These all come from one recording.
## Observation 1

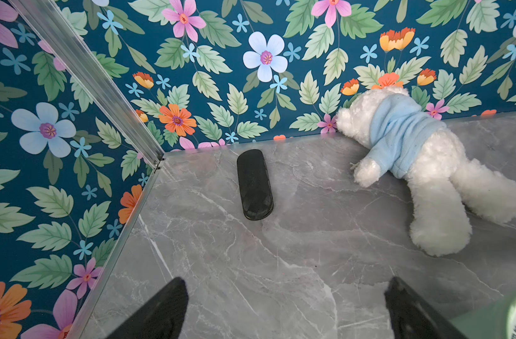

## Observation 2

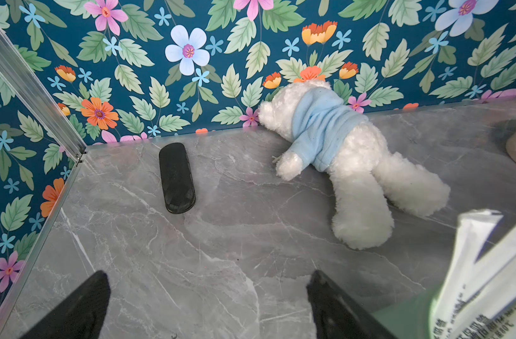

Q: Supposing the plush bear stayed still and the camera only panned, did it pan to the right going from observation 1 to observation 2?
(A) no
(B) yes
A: B
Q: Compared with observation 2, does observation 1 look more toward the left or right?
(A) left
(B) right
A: A
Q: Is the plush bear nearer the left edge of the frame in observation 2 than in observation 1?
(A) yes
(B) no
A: A
